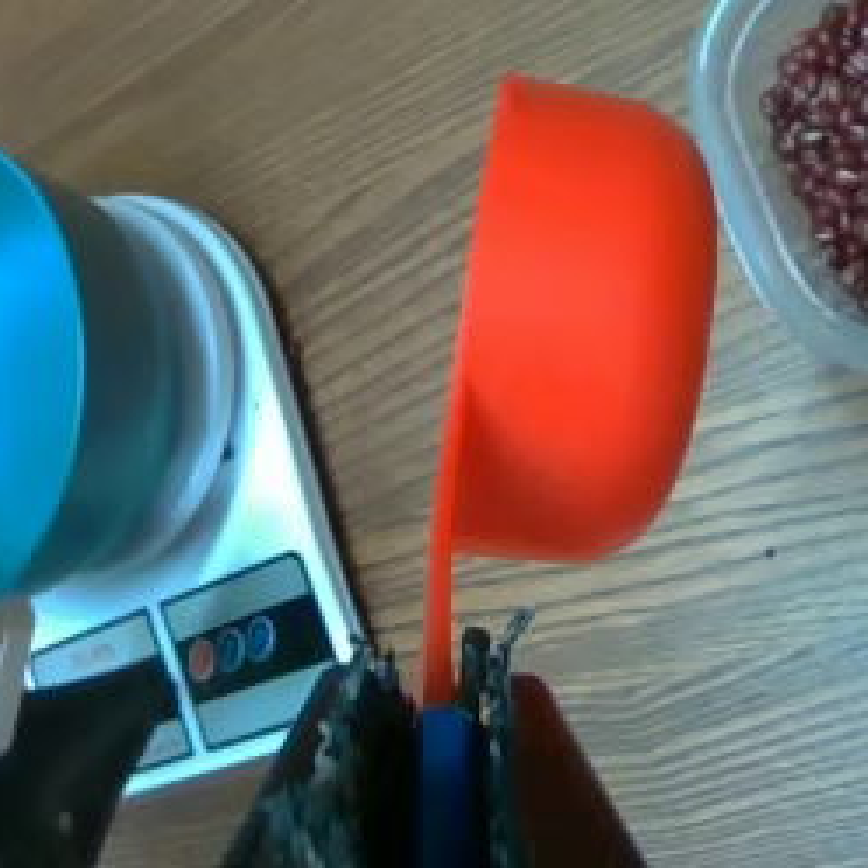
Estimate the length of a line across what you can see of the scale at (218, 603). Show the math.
Physical size: about 19.1 cm
Edges: (172, 782), (253, 266)
Apparent size = sqrt((253 - 172)^2 + (782 - 266)^2) = 522 px
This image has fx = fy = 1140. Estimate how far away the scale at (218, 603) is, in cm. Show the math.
Distance from the camera = focal length * physical size / apparent size = 1140 * 19.1 / 522 = 41.7 cm
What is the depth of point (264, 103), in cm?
44.5
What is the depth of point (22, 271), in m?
0.43
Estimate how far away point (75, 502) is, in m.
0.34
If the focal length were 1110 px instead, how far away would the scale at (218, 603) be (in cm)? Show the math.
Distance from the camera = focal length * physical size / apparent size = 1110 * 19.1 / 522 = 40.6 cm
